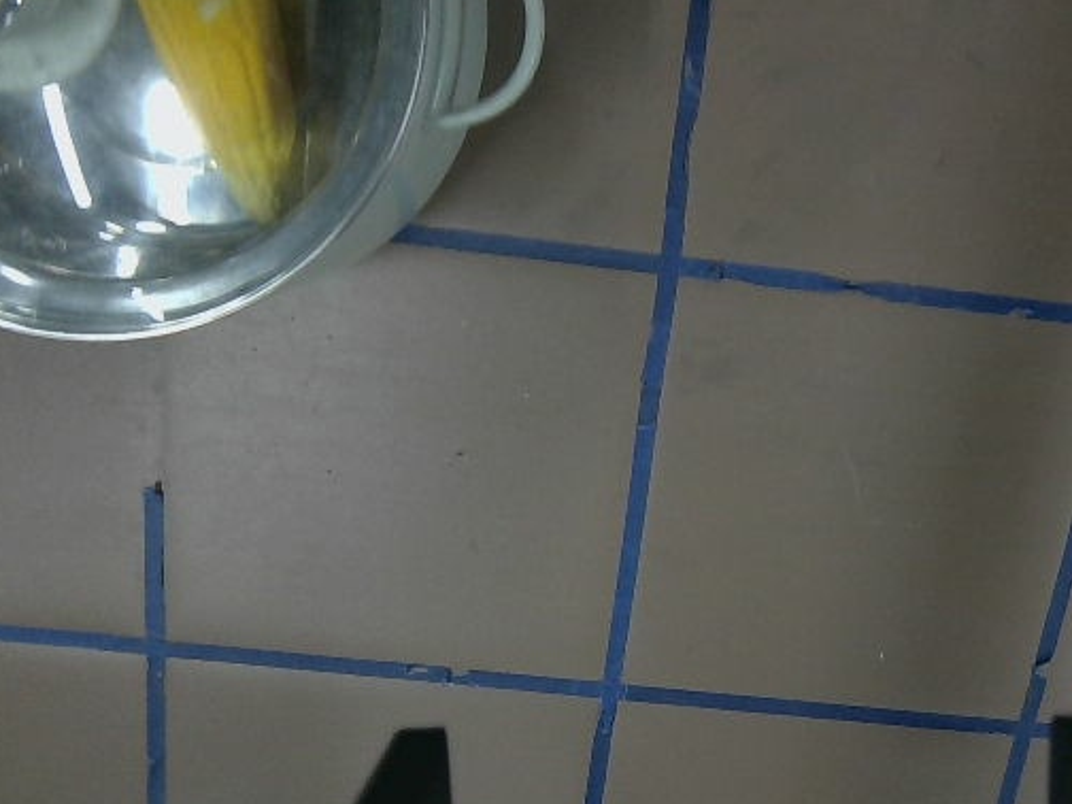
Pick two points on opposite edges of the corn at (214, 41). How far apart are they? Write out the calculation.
Real size ≈ 4.4 cm
Endpoints: (158, 54), (279, 28)
Apparent size = √((279 − 158)² + (54 − 28)²) = 124 px
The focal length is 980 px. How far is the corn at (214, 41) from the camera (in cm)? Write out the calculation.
Distance from the camera = focal length × real size ÷ apparent size = 980 × 4.4 ÷ 124 = 34.8 cm
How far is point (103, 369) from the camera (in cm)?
48.4
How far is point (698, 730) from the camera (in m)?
0.550
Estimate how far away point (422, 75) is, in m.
0.329
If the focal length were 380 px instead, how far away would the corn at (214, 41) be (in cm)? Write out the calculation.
Distance from the camera = focal length × real size ÷ apparent size = 380 × 4.4 ÷ 124 = 13.5 cm
